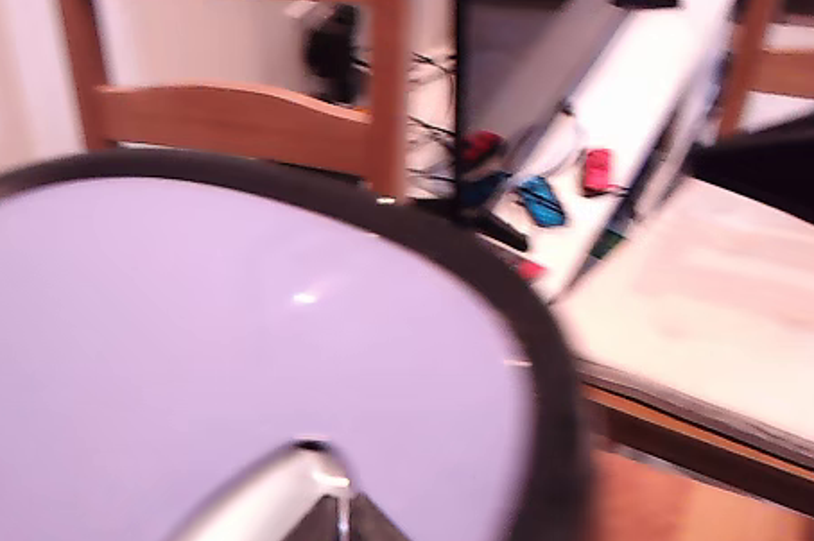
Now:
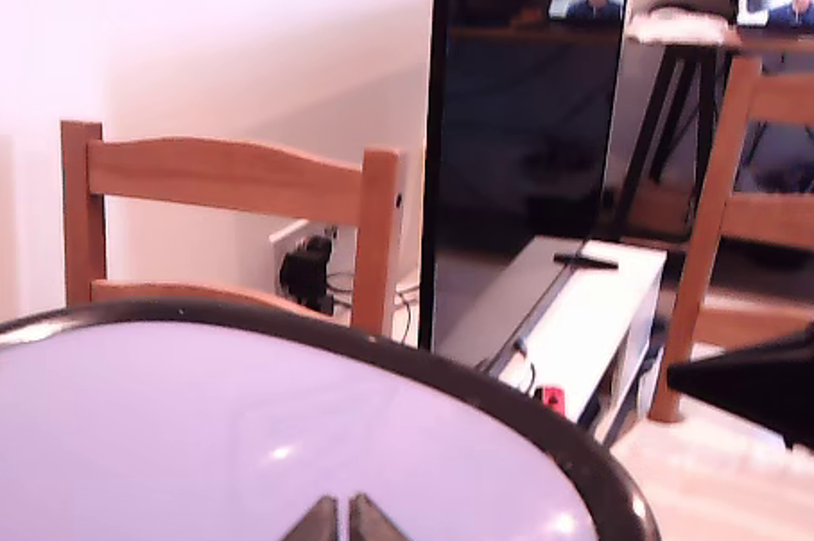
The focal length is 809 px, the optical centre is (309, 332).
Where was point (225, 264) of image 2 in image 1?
[242, 51]
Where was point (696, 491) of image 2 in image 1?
[745, 251]
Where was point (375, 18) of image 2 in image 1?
out of view
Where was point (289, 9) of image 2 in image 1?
out of view
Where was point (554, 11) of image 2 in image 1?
out of view
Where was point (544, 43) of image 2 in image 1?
out of view
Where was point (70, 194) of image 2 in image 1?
out of view
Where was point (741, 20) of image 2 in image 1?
out of view
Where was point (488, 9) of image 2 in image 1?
out of view
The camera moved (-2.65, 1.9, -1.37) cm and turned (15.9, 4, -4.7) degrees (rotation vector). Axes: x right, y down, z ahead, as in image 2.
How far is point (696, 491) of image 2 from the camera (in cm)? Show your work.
Same point in image 1: (745, 251)
Lens distortion: small
Without the rotation = (745, 251) rotated by (-15.9, -4, 4.7) degrees = (677, 510)
Shift in x = 677 - 696 = -19 px
Pixels from centre = 677 - 309 = 368 px
Depth = (focal length · move right - pixels from centre · move ahead) / shift = (809 · (-2.65) - 368 · (-1.37)) / (-19) = (-2143.85 - (-504.16)) / (-19) = -1639.69 / (-19) = 86.3 cm
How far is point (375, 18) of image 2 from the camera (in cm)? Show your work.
Same point in image 1: out of view, so can't triangulate
Depth ≈ 123.0 cm
